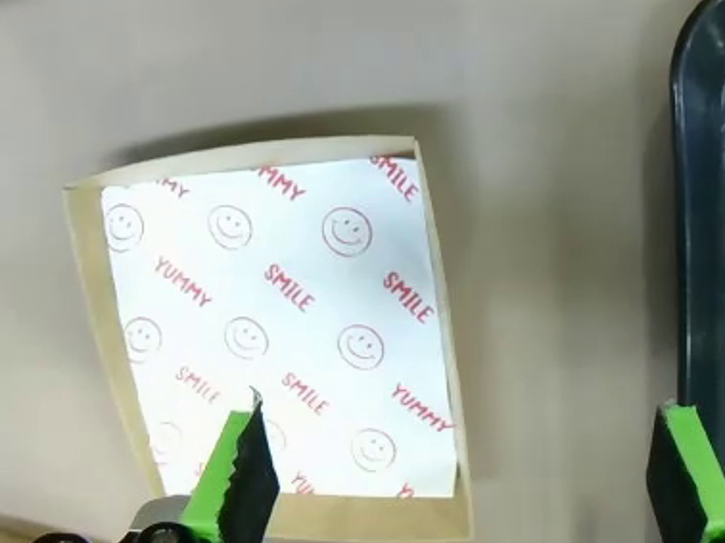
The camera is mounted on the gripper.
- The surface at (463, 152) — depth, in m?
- About 0.220 m.
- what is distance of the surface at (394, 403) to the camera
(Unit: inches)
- It's 10.2 in away.
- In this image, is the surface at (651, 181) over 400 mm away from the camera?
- nope
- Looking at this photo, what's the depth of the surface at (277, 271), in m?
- Approximately 0.254 m.
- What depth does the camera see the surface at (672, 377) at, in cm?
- The surface at (672, 377) sits about 22.5 cm away.
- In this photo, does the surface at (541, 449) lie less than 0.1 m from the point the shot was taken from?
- nope
